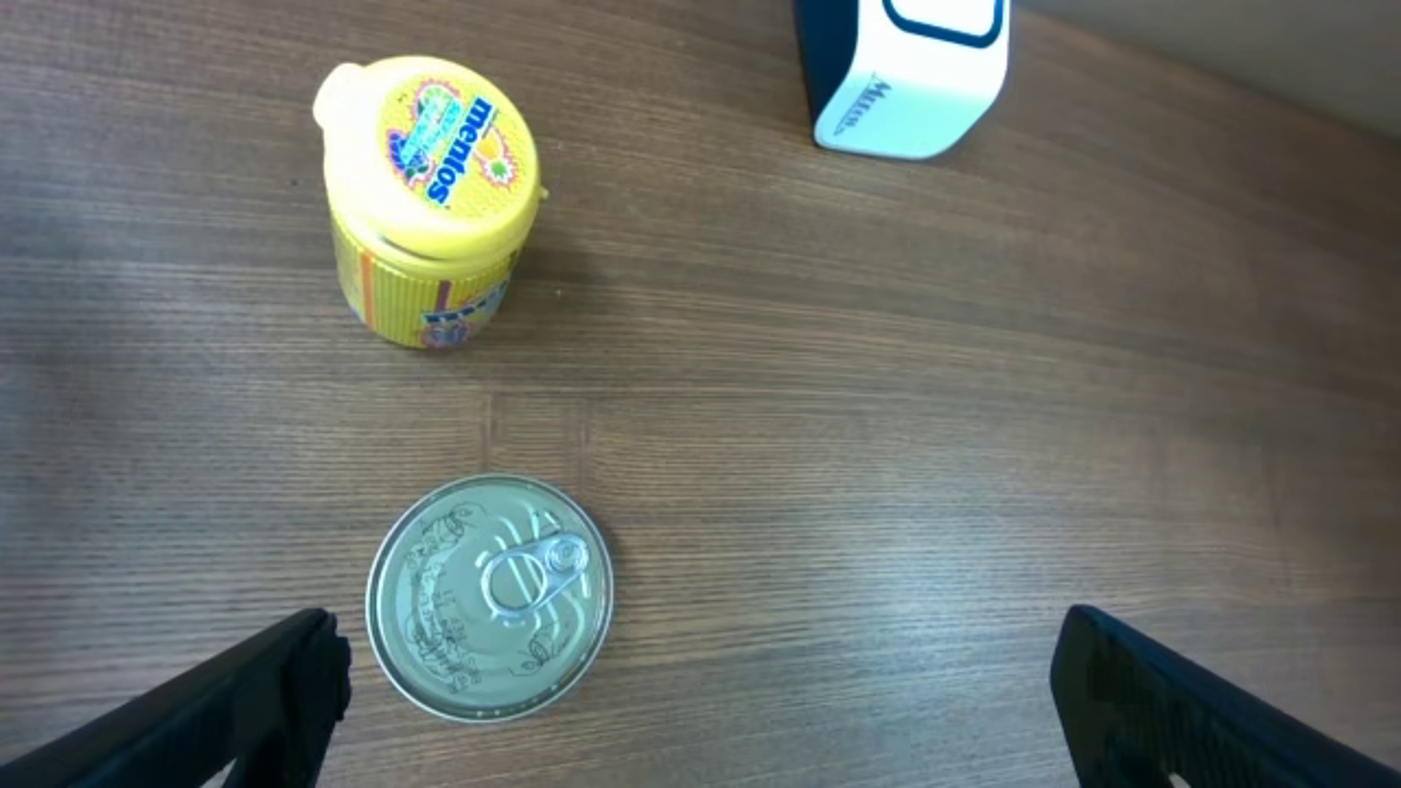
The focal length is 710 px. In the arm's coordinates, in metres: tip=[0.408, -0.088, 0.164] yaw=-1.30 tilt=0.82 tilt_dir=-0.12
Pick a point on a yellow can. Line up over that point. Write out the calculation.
Yellow can: at (434, 189)
Spot straight below the gripper: (524, 617)
Gap right in the image ≈ -0.041 m
Gap up in the image ≈ 0.104 m
Image right, in the arm's axes = (cos(yaw), sin(yaw)) = (cos(-1.30), sin(-1.30)) = (0.267, -0.964)
Image up, in the arm's axes = (-sin(yaw), cos(yaw)) = (0.964, 0.267)
Move = gap right × image right + gap up × image up = -0.041 × (0.267, -0.964) + 0.104 × (0.964, 0.267) = (0.089, 0.067) m
New position = tip + move = (0.408, -0.088) + (0.089, 0.067) = (0.497, -0.021) m
Length of the move = √(0.089² + 0.067²) = 0.111 m
Lined up before moving (within 0.02 m)? 0.111 ≥ 0.02, so no
